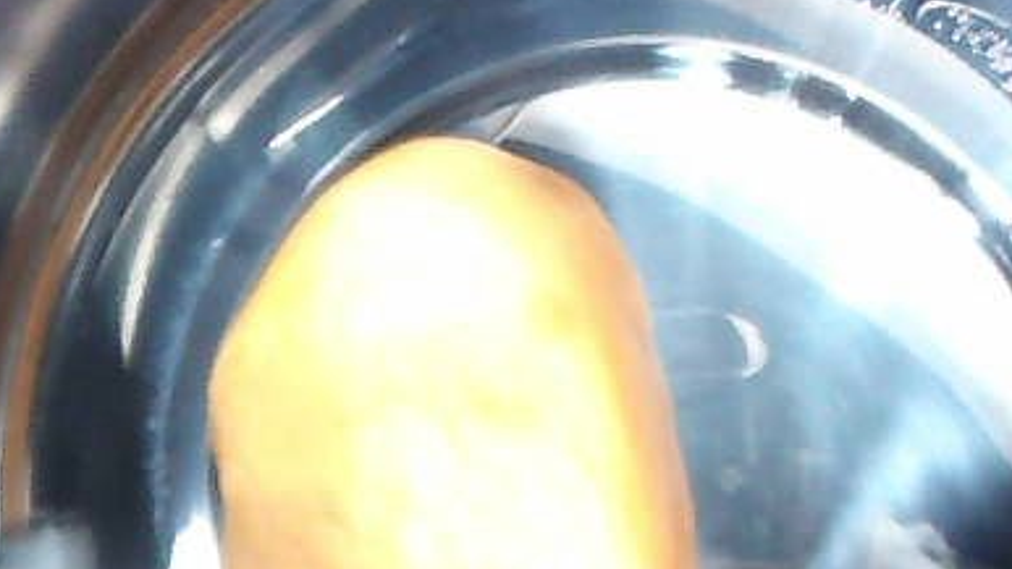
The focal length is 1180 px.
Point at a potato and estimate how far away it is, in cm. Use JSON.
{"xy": [460, 538], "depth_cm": 12.3}
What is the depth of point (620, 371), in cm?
12.4
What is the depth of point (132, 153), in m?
0.169
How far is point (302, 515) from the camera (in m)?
0.126
